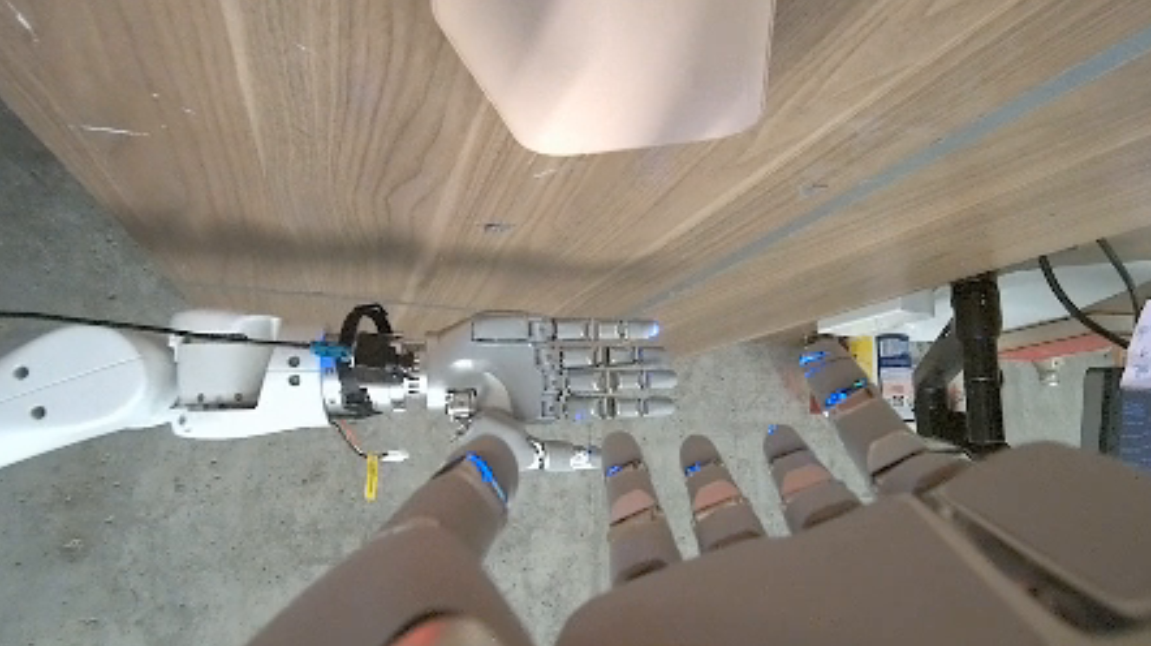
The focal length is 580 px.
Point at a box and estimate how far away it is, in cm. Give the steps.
Location: (602, 16)
Edge pixels: (438, 27), (772, 27)
Size in the image = 772 - 438 = 334 px
Actual size ~ 9.7 cm
Distance from the camera = focal length * actual size / size in the image = 580 * 9.7 / 334 = 16.8 cm
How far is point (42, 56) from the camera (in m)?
0.253
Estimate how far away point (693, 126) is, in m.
0.219
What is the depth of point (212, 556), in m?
0.761
